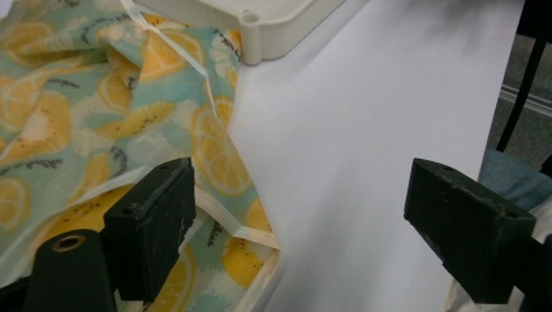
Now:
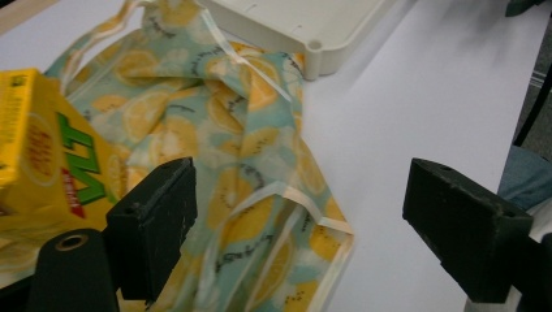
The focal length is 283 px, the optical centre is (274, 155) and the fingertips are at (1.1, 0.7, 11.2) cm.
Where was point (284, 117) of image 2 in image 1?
[187, 90]
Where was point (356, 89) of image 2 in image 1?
[305, 75]
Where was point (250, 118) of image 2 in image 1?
[139, 91]
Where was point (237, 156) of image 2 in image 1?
[115, 139]
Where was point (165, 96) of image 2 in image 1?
[53, 72]
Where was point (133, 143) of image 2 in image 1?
[8, 132]
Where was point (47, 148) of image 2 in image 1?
out of view
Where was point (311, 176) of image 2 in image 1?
[222, 168]
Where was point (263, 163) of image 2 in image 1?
[137, 144]
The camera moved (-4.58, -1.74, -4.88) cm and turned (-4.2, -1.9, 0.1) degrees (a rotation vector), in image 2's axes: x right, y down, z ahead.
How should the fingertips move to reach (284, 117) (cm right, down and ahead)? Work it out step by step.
Same point in image 1: (187, 90)
Lens distortion: small
With the camera's turn undone = (187, 90) rotated by (4.2, 1.9, -0.1) degrees = (195, 69)
Disparity in x = 195 − 284 = -89 px
Pixels from centre = 195 − 274 = -79 px
Depth = (focal length × move right − pixels from centre × move ahead) ÷ disparity = (283 × (-4.58) − (-79) × (-4.88)) ÷ (-89) = (-1296.14 − 385.52) ÷ (-89) = -1681.66 ÷ (-89) = 18.9 cm
Right of the camera = (x − centre x) × depth ÷ focal length = (284 − 274) × 18.9 ÷ 283 = 0.7 cm
Down from the camera = (y − centre y) × depth ÷ focal length = (117 − 155) × 18.9 ÷ 283 = -2.5 cm
Offset = (right, down, depth) − fingertips = (0.7, -2.5, 18.9) − (1.1, 0.7, 11.2) = (-0.4, -3.2, 7.7) cm
Would the fingertips close on that exact spot? no
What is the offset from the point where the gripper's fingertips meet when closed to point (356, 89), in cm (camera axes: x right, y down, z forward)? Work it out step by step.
Same point in image 1: (305, 75)
Lens distortion: small
With the camera's turn undone = (305, 75) rotated by (4.2, 1.9, -0.1) degrees = (315, 52)
Disparity in x = 315 − 356 = -41 px
Pixels from centre = 315 − 274 = 41 px
Depth = (focal length × move right − pixels from centre × move ahead) ÷ disparity = (283 × (-4.58) − 41 × (-4.88)) ÷ (-41) = (-1296.14 − (-200.08)) ÷ (-41) = -1096.06 ÷ (-41) = 26.7 cm
Right of the camera = (x − centre x) × depth ÷ focal length = (356 − 274) × 26.7 ÷ 283 = 7.7 cm
Down from the camera = (y − centre y) × depth ÷ focal length = (89 − 155) × 26.7 ÷ 283 = -6.2 cm
Offset = (right, down, depth) − fingertips = (7.7, -6.2, 26.7) − (1.1, 0.7, 11.2) = (6.6, -6.9, 15.5) cm
Would the fingertips close on that exact spot? no
